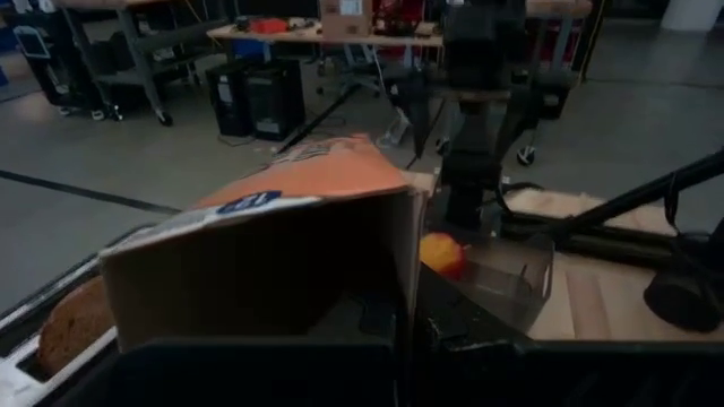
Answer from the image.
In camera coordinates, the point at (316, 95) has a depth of 12.3 ft.
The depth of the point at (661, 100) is 11.5 ft.
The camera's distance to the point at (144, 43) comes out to 9.9 ft.
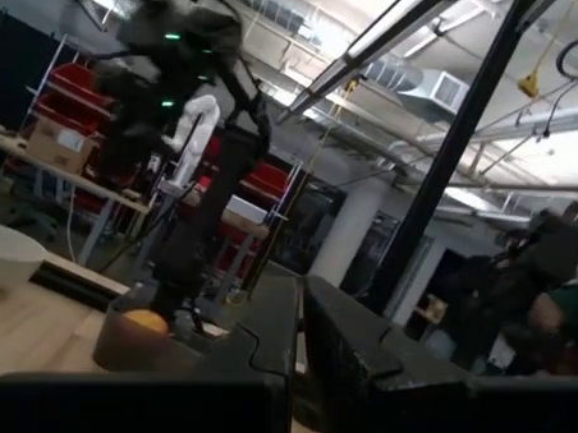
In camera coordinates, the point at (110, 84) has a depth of 1.6 ft.
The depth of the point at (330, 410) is 0.3 ft.
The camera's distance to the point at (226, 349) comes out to 0.2 ft.
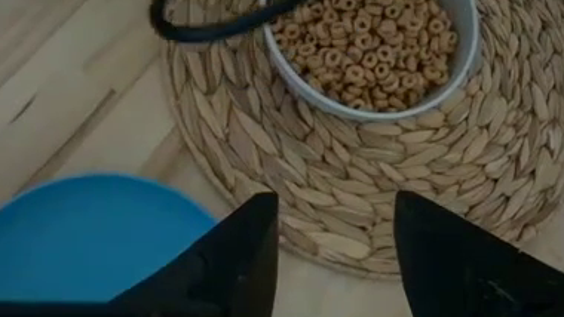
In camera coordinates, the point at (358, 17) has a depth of 1.1 ft.
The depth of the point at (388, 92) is 1.1 ft.
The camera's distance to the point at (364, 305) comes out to 1.2 ft.
